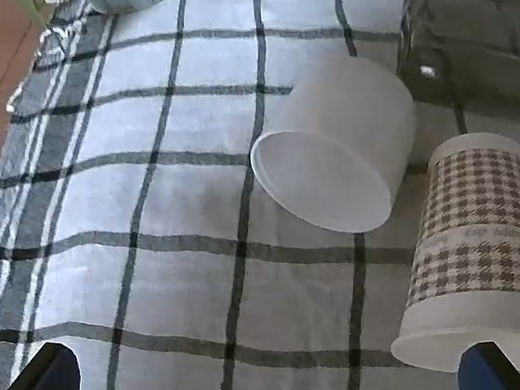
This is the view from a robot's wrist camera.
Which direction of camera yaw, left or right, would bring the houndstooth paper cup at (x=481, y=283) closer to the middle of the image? right
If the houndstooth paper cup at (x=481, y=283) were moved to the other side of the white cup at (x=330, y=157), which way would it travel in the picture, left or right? left
